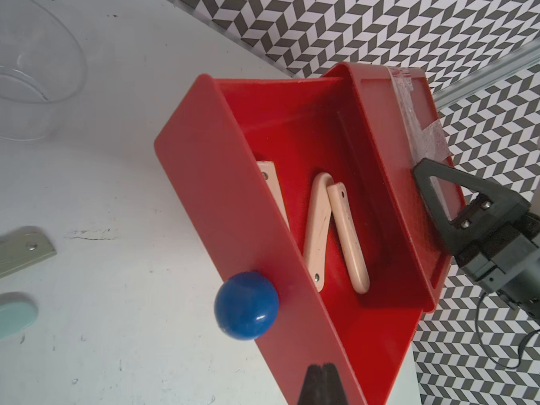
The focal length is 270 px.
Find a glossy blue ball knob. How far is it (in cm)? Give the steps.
Position in the image: (246, 306)
Edges: (221, 286), (271, 326)
Apparent size = √((271 - 221)² + (326 - 286)²) = 64 px
Actual size ≈ 2.9 cm
Depth = focal length × actual size / apparent size = 270 × 2.9 / 64 = 12.2 cm
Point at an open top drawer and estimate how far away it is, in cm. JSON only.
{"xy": [219, 195], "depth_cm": 13.2}
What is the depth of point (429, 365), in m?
0.675
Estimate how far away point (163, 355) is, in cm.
26.4
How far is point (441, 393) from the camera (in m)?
0.654
